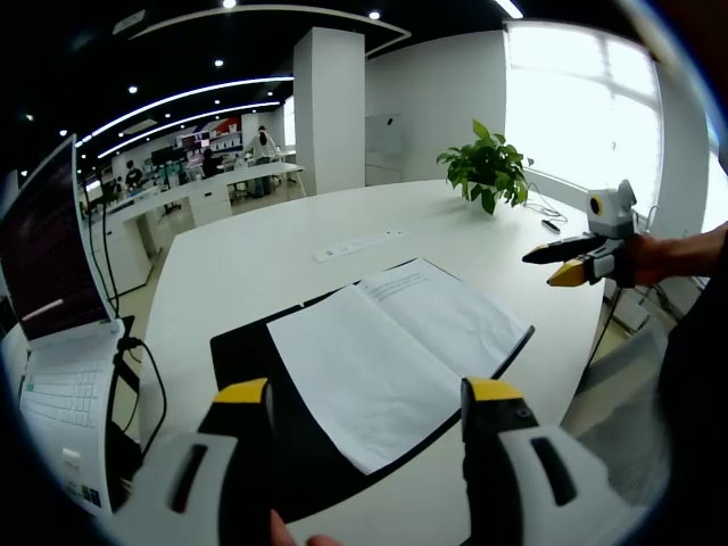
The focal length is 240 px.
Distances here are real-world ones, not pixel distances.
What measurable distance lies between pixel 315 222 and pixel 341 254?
261mm

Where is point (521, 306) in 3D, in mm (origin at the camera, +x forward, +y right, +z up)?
(414, 316, -68)

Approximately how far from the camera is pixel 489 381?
96 millimetres

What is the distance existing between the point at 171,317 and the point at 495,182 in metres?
1.046

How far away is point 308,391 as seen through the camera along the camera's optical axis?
11.08 inches

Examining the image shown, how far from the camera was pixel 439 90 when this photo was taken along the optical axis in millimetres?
2201

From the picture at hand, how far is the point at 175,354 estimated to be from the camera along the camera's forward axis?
30.6 cm

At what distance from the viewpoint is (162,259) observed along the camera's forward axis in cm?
225.6

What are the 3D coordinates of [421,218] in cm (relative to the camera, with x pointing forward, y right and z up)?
(82.0, 19.3, 19.3)

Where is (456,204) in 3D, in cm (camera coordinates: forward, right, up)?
(100.5, 40.8, 31.5)

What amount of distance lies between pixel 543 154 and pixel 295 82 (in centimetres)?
307.5

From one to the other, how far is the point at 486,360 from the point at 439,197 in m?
0.950

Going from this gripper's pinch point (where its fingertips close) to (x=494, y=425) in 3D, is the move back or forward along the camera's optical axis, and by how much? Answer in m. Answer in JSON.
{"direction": "back", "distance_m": 0.052}

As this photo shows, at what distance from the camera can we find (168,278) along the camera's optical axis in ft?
1.673

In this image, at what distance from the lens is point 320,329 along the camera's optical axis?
0.377 metres

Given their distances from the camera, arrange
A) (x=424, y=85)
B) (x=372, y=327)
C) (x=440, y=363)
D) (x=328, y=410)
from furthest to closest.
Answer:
(x=424, y=85) > (x=372, y=327) > (x=440, y=363) > (x=328, y=410)

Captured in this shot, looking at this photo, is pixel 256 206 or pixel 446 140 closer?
pixel 446 140

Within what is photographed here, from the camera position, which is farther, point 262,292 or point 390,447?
point 262,292

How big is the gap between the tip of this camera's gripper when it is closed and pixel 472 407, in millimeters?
53

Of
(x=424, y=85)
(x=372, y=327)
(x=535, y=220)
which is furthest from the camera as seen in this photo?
(x=424, y=85)

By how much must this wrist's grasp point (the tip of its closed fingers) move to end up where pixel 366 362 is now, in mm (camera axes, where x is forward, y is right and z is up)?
(205, -4, -66)

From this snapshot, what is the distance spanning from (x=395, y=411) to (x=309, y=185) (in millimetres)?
3011

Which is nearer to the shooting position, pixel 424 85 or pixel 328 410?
pixel 328 410

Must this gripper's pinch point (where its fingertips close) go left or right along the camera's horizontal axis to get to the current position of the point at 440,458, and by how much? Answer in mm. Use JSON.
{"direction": "right", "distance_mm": 80}

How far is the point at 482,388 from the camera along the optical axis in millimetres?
91

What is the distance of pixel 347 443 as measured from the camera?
0.728 ft

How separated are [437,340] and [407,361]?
6.1cm
